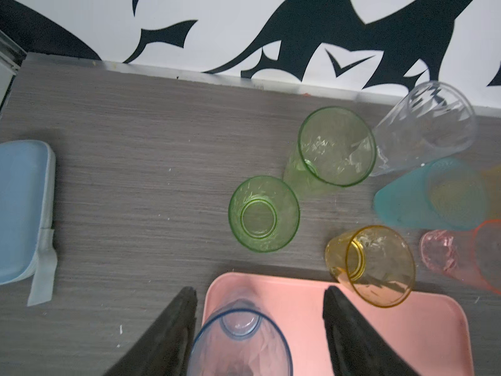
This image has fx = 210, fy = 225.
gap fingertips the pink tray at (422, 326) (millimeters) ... 361
